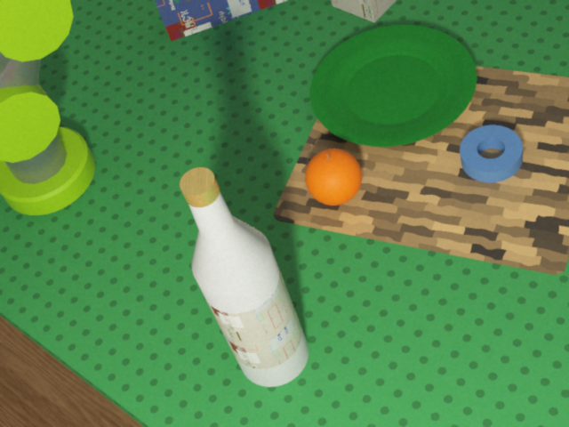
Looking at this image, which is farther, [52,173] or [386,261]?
[52,173]

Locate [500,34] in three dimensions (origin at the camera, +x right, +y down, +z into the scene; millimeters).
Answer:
(279, -232, 1268)

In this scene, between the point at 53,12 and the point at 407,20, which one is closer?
the point at 53,12

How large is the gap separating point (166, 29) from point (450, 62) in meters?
0.405

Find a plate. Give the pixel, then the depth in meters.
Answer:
(393,85), 1.245 meters

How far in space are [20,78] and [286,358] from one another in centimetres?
44.4

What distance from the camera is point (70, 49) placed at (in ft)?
4.690

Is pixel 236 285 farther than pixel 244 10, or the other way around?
pixel 244 10

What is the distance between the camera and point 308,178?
3.699 ft

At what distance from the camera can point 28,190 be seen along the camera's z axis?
1226mm

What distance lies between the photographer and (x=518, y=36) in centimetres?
125.9

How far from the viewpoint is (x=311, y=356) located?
1041 millimetres

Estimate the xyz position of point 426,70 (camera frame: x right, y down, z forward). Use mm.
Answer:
(181, -182, 1249)

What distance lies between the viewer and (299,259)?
112.0 cm

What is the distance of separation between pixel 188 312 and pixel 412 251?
26.3 centimetres

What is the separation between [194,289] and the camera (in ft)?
3.693

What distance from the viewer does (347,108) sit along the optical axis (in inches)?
48.68

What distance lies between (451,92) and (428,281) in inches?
10.64
